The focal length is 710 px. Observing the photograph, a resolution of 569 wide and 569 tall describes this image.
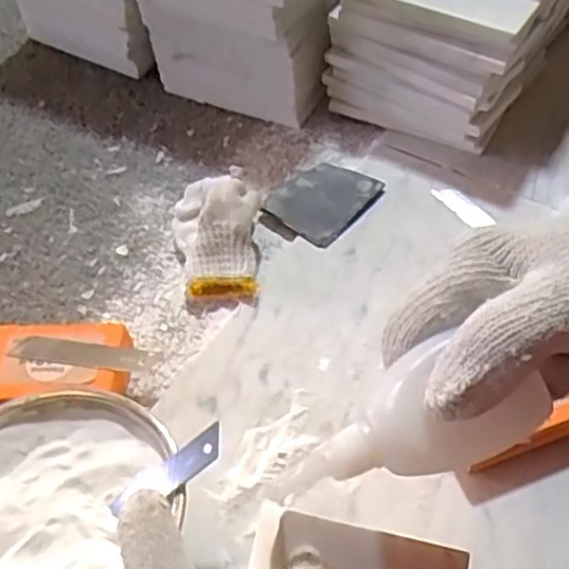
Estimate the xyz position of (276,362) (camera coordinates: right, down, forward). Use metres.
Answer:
(-0.006, 0.055, 0.498)

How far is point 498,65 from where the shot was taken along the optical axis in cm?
54.0

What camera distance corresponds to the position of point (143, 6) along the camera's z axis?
67.4 centimetres

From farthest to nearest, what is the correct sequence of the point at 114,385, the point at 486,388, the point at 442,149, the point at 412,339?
the point at 442,149 > the point at 114,385 > the point at 412,339 > the point at 486,388

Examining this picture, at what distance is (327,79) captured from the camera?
2.188 feet

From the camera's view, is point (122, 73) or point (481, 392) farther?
point (122, 73)

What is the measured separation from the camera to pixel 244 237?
0.535 m

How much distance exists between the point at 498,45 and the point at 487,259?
348mm

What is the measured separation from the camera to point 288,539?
9.81 inches

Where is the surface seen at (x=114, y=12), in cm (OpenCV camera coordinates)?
(-16.3, -26.4, 69.6)

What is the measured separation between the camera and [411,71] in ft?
1.941

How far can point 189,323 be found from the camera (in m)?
0.537

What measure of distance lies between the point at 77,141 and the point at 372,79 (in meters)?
0.287

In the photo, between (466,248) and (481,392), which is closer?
(481,392)

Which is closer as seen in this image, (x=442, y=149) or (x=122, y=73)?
(x=442, y=149)

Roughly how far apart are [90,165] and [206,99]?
0.445ft

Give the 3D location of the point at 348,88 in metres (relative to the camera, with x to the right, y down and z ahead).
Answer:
(0.059, -0.182, 0.654)

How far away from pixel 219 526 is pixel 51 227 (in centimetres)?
31.4

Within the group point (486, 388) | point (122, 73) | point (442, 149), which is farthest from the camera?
point (122, 73)

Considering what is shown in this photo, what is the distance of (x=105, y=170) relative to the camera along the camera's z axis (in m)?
0.662

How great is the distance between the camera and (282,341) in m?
0.509

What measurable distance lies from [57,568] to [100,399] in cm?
9.5

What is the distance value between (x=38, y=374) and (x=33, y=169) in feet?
0.849
